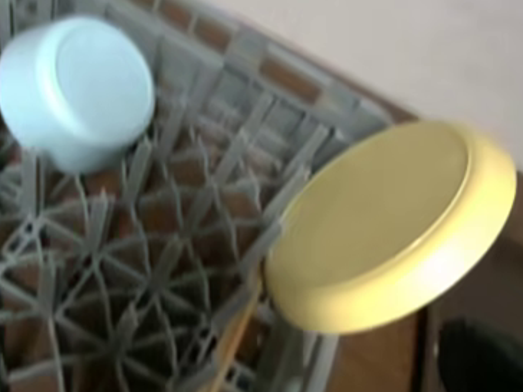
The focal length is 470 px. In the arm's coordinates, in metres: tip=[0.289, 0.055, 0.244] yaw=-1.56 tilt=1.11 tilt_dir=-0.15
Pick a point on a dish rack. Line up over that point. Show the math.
Dish rack: pixel (107, 263)
Spot straight below the gripper: below the picture
Gap right in the picture ≈ -0.006 m
Gap up in the picture ≈ 0.123 m
Picture right, in the arm's axes = (cos(yaw), sin(yaw)) = (cos(-1.56), sin(-1.56)) = (0.011, -1.000)
Picture up, in the arm's axes = (-sin(yaw), cos(yaw)) = (1.000, 0.011)
Move = gap right * picture right + gap up * picture up = -0.006 * (0.011, -1.000) + 0.123 * (1.000, 0.011) = (0.123, 0.007) m
Target = tip + move = (0.289, 0.055) + (0.123, 0.007) = (0.412, 0.062) m
Distance to move = sqrt(0.123^2 + 0.007^2) = 0.123 m
Already lined up (within 0.02 m)? 0.123 >= 0.02, so no
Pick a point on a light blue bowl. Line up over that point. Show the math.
Light blue bowl: pixel (75, 81)
Spot straight below the gripper: below the picture
Gap right in the picture ≈ -0.053 m
Gap up in the picture ≈ 0.215 m
Picture right, in the arm's axes = (cos(yaw), sin(yaw)) = (cos(-1.56), sin(-1.56)) = (0.011, -1.000)
Picture up, in the arm's axes = (-sin(yaw), cos(yaw)) = (1.000, 0.011)
Move = gap right * picture right + gap up * picture up = -0.053 * (0.011, -1.000) + 0.215 * (1.000, 0.011) = (0.214, 0.055) m
Target = tip + move = (0.289, 0.055) + (0.214, 0.055) = (0.503, 0.110) m
Distance to move = sqrt(0.214^2 + 0.055^2) = 0.221 m
Already lined up (within 0.02 m)? 0.221 >= 0.02, so no
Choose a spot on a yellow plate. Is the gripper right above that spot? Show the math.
Yellow plate: pixel (394, 218)
Spot straight below the gripper: below the picture
Gap right in the picture ≈ 0.146 m
Gap up in the picture ≈ 0.114 m
Picture right, in the arm's axes = (cos(yaw), sin(yaw)) = (cos(-1.56), sin(-1.56)) = (0.011, -1.000)
Picture up, in the arm's axes = (-sin(yaw), cos(yaw)) = (1.000, 0.011)
Move = gap right * picture right + gap up * picture up = 0.146 * (0.011, -1.000) + 0.114 * (1.000, 0.011) = (0.116, -0.145) m
Target = tip + move = (0.289, 0.055) + (0.116, -0.145) = (0.405, -0.090) m
Distance to move = sqrt(0.116^2 + (-0.145)^2) = 0.186 m
Lined up (within 0.02 m)? 0.186 >= 0.02, so no
